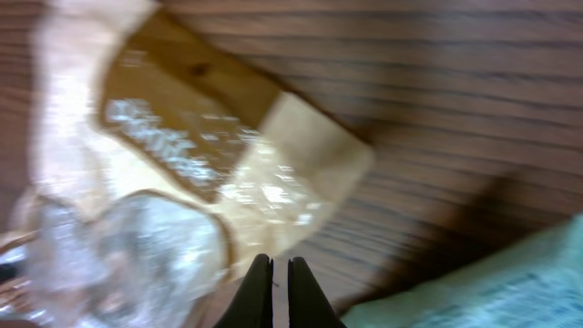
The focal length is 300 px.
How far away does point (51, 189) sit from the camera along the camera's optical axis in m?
0.19

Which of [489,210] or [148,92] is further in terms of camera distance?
[148,92]

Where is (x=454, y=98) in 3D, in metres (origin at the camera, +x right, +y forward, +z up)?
(0.062, 0.110, 0.024)

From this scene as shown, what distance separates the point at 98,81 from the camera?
151 millimetres

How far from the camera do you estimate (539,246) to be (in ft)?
0.27

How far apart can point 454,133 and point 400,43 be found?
40mm

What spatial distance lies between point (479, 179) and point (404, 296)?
0.06 metres

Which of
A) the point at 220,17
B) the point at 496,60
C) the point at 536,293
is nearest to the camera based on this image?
the point at 536,293

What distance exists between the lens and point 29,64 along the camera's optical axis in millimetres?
164

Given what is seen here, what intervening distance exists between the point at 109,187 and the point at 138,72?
7.1 cm

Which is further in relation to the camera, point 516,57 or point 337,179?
point 337,179

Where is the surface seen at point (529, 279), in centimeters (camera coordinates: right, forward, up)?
(6.6, 8.0, -3.2)

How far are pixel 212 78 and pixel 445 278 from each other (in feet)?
0.41

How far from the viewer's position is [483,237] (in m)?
0.12

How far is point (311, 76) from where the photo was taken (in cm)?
12.2

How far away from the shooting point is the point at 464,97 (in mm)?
109

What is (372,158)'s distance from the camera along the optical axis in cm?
12.6

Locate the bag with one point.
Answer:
(164, 156)
